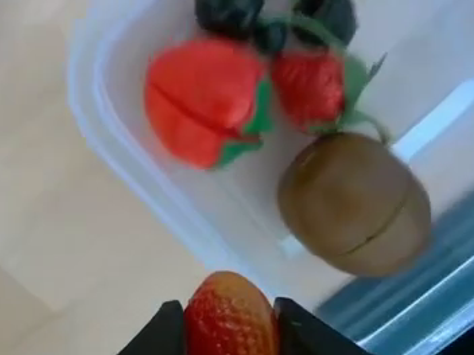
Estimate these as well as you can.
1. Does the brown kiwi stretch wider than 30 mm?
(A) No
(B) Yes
(B)
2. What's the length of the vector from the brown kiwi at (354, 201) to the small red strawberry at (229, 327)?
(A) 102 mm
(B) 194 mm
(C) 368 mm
(A)
